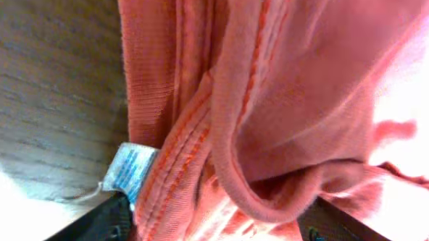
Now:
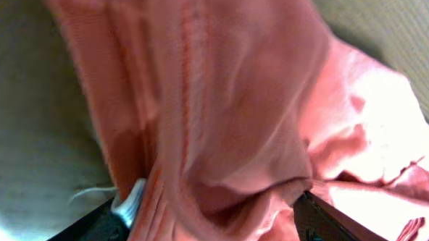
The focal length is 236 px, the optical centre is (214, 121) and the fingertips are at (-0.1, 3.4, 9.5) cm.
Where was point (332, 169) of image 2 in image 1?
[377, 154]
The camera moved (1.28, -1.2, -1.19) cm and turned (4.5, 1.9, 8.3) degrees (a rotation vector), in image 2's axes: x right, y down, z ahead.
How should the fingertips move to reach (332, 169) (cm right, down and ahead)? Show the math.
Match in image 1: (377, 154)
Lens distortion: small
Without the rotation = (377, 154) rotated by (-4.5, -1.9, -8.3) degrees = (372, 149)
Parallax in x = 372 - 332 = 40 px
Pixels from centre = 372 - 214 = 158 px
Depth = (focal length × move right - pixels from centre × move ahead) / parallax = (236 × 1.28 - 158 × (-1.19)) / 40 = (302.08 - (-188.02)) / 40 = 490.1 / 40 = 12.3 cm
Right of the camera = (x - centre x) × depth / focal length = (332 - 214) × 12.3 / 236 = 6.2 cm
Down from the camera = (y - centre y) × depth / focal length = (169 - 121) × 12.3 / 236 = 2.5 cm
Offset = (right, down, depth) - fingertips = (6.2, 2.5, 12.3) - (-0.1, 3.4, 9.5) = (6.3, -0.9, 2.8) cm
Between the fingers? no
